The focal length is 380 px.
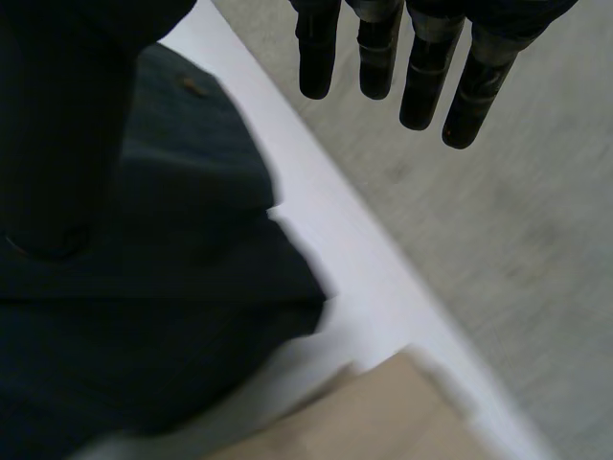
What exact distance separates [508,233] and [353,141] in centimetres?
26.1

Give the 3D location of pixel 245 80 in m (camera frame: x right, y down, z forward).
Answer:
(-0.089, -0.226, 0.582)

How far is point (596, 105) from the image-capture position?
423 mm

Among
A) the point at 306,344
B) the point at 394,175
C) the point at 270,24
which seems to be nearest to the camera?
the point at 306,344

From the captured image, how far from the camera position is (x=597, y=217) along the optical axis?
16.58 inches

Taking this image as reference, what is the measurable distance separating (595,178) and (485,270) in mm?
160

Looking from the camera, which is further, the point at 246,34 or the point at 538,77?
the point at 246,34

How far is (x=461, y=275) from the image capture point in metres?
0.51

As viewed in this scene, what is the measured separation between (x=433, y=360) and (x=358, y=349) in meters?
0.13

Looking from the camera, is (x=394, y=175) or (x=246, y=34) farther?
(x=246, y=34)

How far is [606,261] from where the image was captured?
417 millimetres

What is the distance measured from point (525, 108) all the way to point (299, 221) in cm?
32.1

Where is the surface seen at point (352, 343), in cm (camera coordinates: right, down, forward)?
(4.1, 9.6, 30.9)

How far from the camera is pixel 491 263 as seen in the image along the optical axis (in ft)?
1.59

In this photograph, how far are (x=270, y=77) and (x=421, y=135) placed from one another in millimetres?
316

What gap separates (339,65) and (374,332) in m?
0.45

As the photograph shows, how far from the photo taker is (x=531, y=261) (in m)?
0.46

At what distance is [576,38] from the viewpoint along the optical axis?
434mm

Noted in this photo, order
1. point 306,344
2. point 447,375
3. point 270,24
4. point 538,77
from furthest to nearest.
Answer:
point 270,24 > point 538,77 > point 447,375 > point 306,344

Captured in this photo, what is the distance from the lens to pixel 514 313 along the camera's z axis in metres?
0.47

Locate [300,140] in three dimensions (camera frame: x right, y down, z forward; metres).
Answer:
(-0.004, -0.132, 0.575)

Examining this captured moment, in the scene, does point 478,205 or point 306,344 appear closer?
point 306,344

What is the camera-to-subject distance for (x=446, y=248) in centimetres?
51.6
